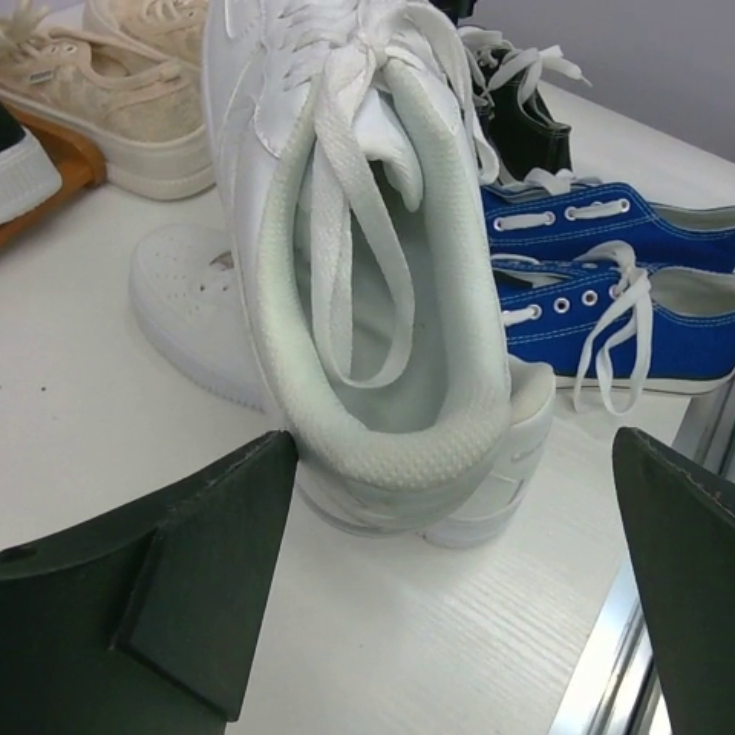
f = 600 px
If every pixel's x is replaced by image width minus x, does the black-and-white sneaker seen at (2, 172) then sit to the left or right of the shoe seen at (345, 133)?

right

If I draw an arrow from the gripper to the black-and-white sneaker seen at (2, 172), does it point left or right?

left

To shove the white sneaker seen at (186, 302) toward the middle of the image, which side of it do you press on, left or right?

left

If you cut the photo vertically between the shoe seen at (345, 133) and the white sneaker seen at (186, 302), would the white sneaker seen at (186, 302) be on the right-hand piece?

no

